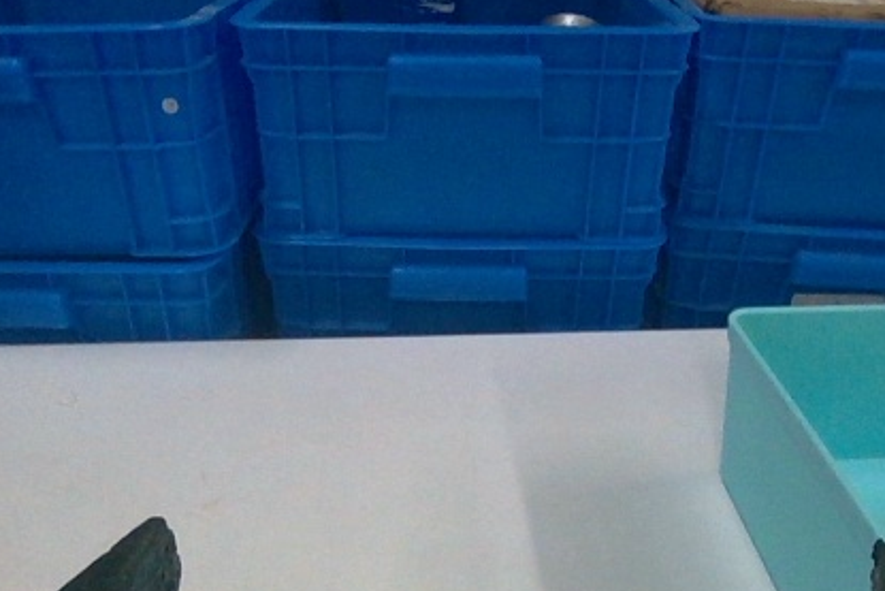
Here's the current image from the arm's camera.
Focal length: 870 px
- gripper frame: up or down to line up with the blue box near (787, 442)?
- down
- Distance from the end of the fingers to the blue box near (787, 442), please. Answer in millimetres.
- approx. 321 millimetres
